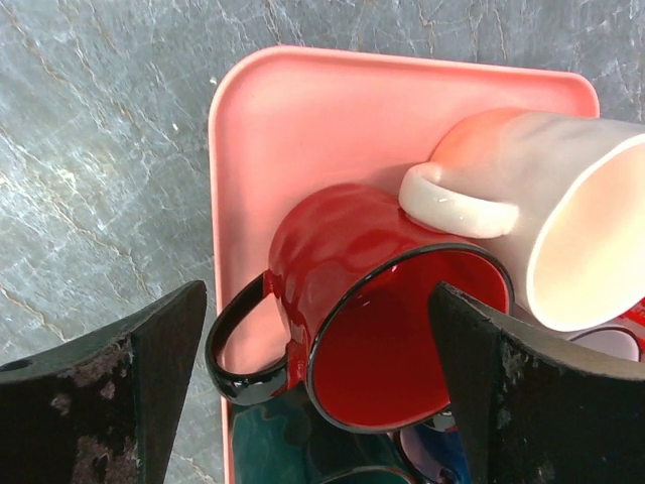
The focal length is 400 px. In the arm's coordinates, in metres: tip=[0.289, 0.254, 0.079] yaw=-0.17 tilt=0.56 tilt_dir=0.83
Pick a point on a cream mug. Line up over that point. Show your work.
Cream mug: pixel (545, 187)
Where the gripper would land: (306, 276)
Error right in the image ≈ 0.084 m
Error up in the image ≈ 0.037 m
Image right, in the arm's axes = (cos(yaw), sin(yaw)) = (cos(-0.17), sin(-0.17)) = (0.986, -0.169)
Image up, in the arm's axes = (-sin(yaw), cos(yaw)) = (0.169, 0.986)
Move = error right × image right + error up × image up = 0.084 × (0.986, -0.169) + 0.037 × (0.169, 0.986) = (0.089, 0.022) m
New position = tip + move = (0.289, 0.254) + (0.089, 0.022) = (0.378, 0.276) m
Length of the move = √(0.089² + 0.022²) = 0.092 m
Lined up before moving (within 0.02 m)? 0.092 ≥ 0.02, so no
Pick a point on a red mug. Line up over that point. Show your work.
Red mug: pixel (353, 274)
Where the gripper would land: (306, 276)
Error right in the image ≈ 0.008 m
Error up in the image ≈ 0.015 m
Image right, in the arm's axes = (cos(yaw), sin(yaw)) = (cos(-0.17), sin(-0.17)) = (0.986, -0.169)
Image up, in the arm's axes = (-sin(yaw), cos(yaw)) = (0.169, 0.986)
Move = error right × image right + error up × image up = 0.008 × (0.986, -0.169) + 0.015 × (0.169, 0.986) = (0.010, 0.013) m
New position = tip + move = (0.289, 0.254) + (0.010, 0.013) = (0.299, 0.267) m
Length of the move = √(0.010² + 0.013²) = 0.016 m
Lined up before moving (within 0.02 m)? 0.016 < 0.02, so yes
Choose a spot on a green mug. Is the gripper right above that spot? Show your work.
Green mug: pixel (285, 443)
Where the gripper would land: (306, 276)
Error right in the image ≈ -0.012 m
Error up in the image ≈ -0.089 m
Image right, in the arm's axes = (cos(yaw), sin(yaw)) = (cos(-0.17), sin(-0.17)) = (0.986, -0.169)
Image up, in the arm's axes = (-sin(yaw), cos(yaw)) = (0.169, 0.986)
Move = error right × image right + error up × image up = -0.012 × (0.986, -0.169) + (-0.089) × (0.169, 0.986) = (-0.027, -0.086) m
New position = tip + move = (0.289, 0.254) + (-0.027, -0.086) = (0.262, 0.168) m
Length of the move = √((-0.027)² + (-0.086)²) = 0.090 m
Lined up (within 0.02 m)? 0.090 ≥ 0.02, so no
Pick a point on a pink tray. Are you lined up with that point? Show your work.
Pink tray: pixel (305, 120)
Where the gripper would land: (306, 276)
Error right in the image ≈ 0.017 m
Error up in the image ≈ 0.054 m
Image right, in the arm's axes = (cos(yaw), sin(yaw)) = (cos(-0.17), sin(-0.17)) = (0.986, -0.169)
Image up, in the arm's axes = (-sin(yaw), cos(yaw)) = (0.169, 0.986)
Move = error right × image right + error up × image up = 0.017 × (0.986, -0.169) + 0.054 × (0.169, 0.986) = (0.026, 0.050) m
New position = tip + move = (0.289, 0.254) + (0.026, 0.050) = (0.315, 0.304) m
Length of the move = √(0.026² + 0.050²) = 0.056 m
Lined up (within 0.02 m)? 0.056 ≥ 0.02, so no
